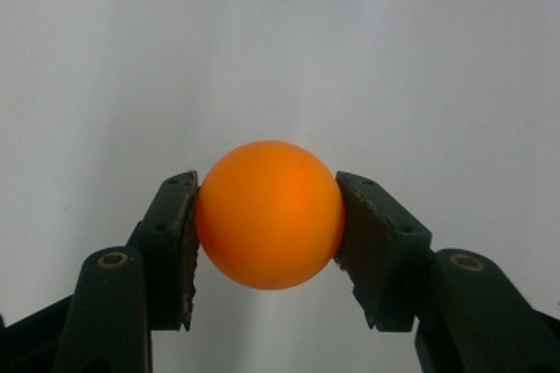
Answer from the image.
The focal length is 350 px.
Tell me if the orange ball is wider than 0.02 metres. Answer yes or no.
Yes.
